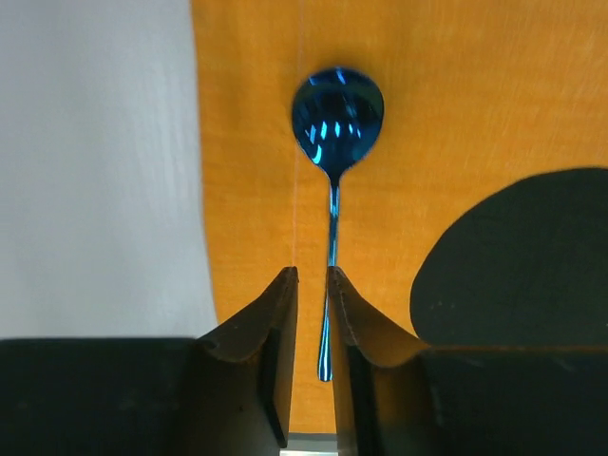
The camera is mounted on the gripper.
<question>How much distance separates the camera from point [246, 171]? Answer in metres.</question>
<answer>About 0.182m from the camera.</answer>
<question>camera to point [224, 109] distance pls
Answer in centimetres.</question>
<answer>About 16.7cm from the camera.</answer>
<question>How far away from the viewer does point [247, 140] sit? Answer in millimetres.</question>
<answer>174mm or so.</answer>
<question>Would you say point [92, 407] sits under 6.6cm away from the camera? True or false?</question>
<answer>True.</answer>
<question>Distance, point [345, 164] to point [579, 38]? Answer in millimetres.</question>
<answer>It comes to 108mm.</answer>
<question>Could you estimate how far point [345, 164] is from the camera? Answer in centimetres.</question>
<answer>Maybe 16.5cm.</answer>
